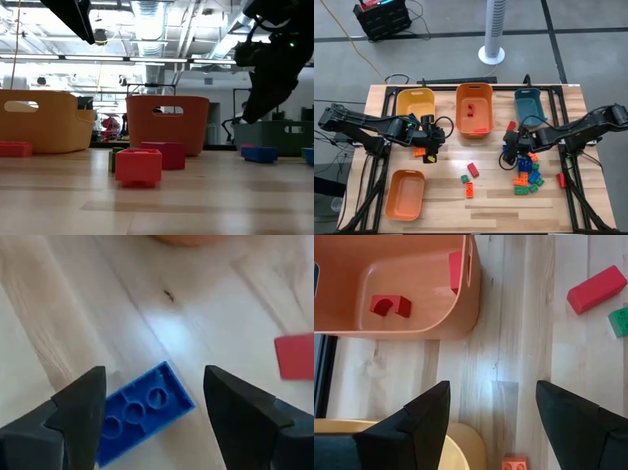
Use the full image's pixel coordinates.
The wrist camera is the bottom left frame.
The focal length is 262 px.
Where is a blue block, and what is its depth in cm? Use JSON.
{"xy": [144, 408], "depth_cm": 14.5}
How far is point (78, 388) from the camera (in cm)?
8.2
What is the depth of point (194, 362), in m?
0.178
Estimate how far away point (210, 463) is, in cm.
16.3
